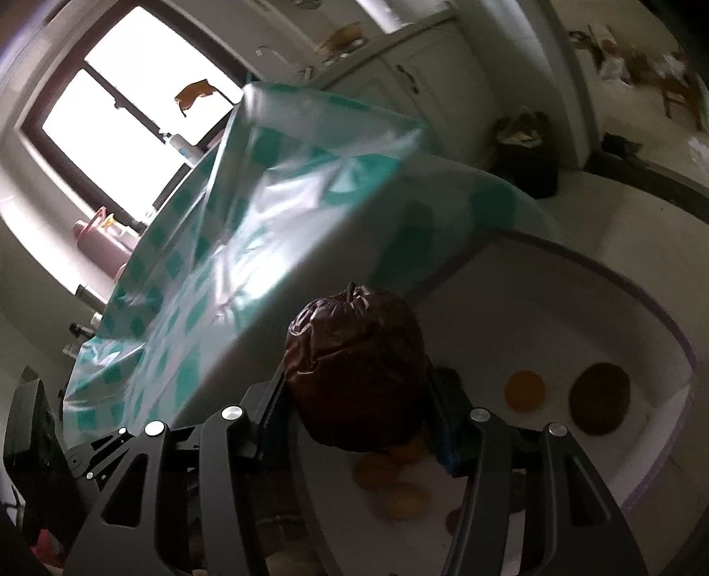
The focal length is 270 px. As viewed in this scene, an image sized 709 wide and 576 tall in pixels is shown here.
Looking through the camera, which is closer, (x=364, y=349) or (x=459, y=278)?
(x=364, y=349)

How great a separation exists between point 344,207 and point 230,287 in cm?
14.0

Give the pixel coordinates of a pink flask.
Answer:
(100, 244)

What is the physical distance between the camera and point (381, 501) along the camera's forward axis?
0.836 ft

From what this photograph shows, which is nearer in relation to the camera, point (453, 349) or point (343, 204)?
point (343, 204)

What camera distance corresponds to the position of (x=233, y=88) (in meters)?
0.972

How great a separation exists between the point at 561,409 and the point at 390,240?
0.244 meters

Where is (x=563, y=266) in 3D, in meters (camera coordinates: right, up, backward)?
(0.194, 0.026, -0.202)

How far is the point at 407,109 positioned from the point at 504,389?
0.877 m

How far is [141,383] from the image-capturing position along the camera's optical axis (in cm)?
36.0

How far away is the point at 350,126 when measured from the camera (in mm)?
246

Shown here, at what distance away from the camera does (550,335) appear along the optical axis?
10.07 inches

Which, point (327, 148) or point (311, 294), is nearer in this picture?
point (311, 294)

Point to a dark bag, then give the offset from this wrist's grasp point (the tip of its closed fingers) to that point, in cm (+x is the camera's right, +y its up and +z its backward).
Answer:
[527, 151], offset (60.2, 54.1, -59.7)

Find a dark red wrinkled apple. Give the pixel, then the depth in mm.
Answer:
[355, 368], 83 mm

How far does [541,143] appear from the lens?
69.7cm

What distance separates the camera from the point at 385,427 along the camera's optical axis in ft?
0.275

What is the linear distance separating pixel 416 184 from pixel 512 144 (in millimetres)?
900

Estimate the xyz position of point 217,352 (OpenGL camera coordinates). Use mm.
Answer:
(-110, -46, -192)

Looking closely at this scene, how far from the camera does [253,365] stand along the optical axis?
0.628 feet
